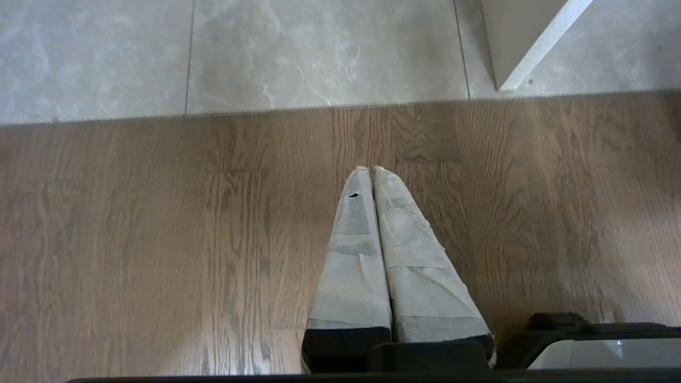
Input: I need to know which is nearer the camera, point (x=482, y=21) or point (x=158, y=255).
a: point (x=482, y=21)
b: point (x=158, y=255)
Output: b
Input: From point (x=631, y=358), how far is point (x=43, y=212)?
a: 0.98 metres
b: 1.50 metres
Output: a
Input: Which of these is closer to the viewer: point (x=257, y=316) or point (x=608, y=81)?
a: point (x=608, y=81)
b: point (x=257, y=316)
Output: b
Input: Camera-to-point (x=43, y=212) range?
a: 1.20 metres
b: 2.08 metres
c: 0.69 metres
d: 3.62 metres
Output: c
Input: How far does the camera sit from point (x=209, y=18)?
a: 0.80 metres
b: 0.44 metres
c: 1.43 metres
Output: a
